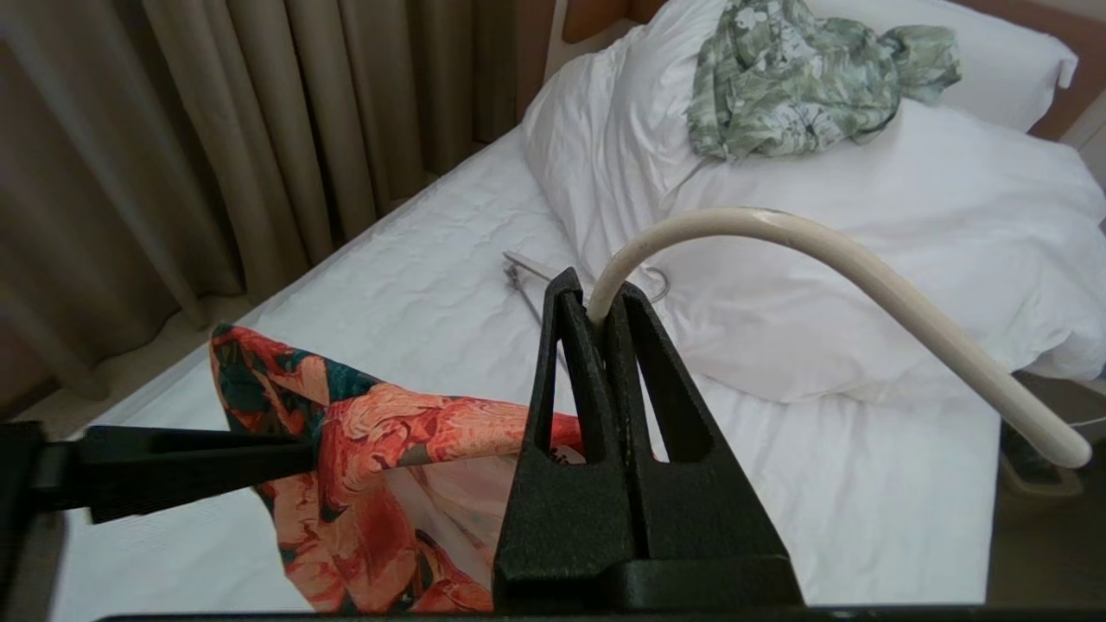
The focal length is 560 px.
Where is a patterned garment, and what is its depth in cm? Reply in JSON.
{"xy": [803, 78], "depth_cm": 83.9}
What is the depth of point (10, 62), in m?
1.07
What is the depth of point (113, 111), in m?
1.24
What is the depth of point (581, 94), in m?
1.13
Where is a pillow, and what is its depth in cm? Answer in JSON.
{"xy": [991, 75], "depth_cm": 109.2}
